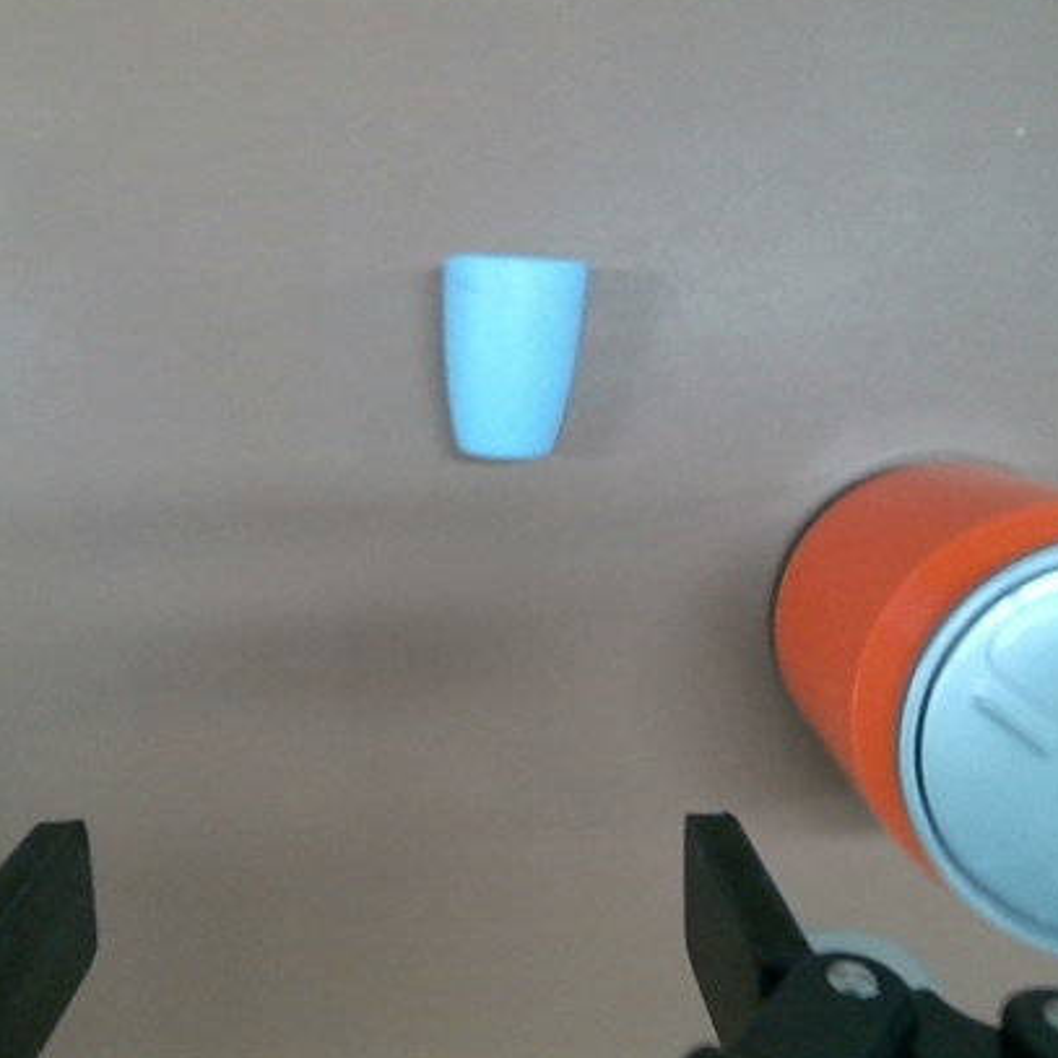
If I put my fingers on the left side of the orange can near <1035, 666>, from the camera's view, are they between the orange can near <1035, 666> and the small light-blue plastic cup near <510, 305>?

yes

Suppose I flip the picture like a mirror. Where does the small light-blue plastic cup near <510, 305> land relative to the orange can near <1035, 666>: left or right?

right

